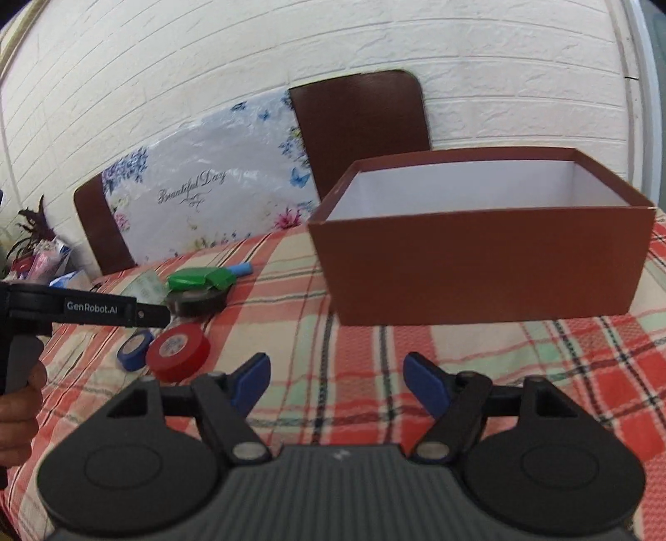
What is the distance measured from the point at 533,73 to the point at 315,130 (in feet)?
1.319

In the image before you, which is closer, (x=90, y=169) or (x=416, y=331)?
(x=416, y=331)

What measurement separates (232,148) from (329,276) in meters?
0.368

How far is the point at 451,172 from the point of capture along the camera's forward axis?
1.065 ft

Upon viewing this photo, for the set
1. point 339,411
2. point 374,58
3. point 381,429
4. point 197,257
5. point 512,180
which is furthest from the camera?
point 197,257

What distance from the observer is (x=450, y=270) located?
0.210m

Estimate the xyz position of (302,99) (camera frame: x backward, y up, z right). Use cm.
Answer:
(-42.4, 29.8, -6.0)

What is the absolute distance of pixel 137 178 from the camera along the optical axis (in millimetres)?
503

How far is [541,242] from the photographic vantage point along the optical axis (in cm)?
17.6

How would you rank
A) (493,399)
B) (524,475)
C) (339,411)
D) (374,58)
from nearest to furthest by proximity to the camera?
(524,475) < (493,399) < (339,411) < (374,58)

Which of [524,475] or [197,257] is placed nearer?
[524,475]

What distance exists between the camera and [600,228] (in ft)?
0.504

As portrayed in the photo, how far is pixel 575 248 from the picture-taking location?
0.556 feet

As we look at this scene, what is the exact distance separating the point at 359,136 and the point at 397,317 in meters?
0.328

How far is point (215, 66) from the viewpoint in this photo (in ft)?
1.343

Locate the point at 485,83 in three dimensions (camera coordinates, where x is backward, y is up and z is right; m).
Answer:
(-0.390, 0.338, 0.239)

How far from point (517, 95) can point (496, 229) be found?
0.410 metres

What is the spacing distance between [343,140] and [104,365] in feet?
1.553

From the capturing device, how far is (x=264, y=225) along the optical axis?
21.28 inches

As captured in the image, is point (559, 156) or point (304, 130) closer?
point (559, 156)

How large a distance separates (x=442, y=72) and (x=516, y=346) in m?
0.437

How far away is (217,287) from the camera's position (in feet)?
1.133

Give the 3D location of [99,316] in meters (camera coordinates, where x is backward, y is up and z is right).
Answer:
(-0.154, -0.018, -0.154)
